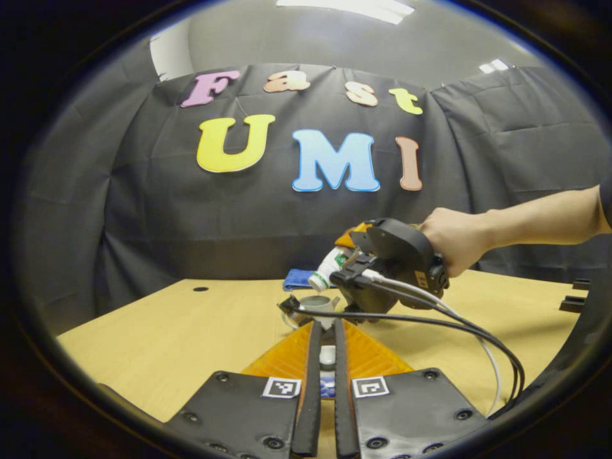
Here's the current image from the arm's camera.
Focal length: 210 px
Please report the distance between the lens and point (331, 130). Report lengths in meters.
0.852

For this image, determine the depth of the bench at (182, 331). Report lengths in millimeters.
318

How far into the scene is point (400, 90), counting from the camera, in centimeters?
92.9

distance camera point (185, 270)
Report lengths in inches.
30.4

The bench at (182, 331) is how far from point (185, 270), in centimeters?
53.1

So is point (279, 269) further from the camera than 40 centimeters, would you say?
yep

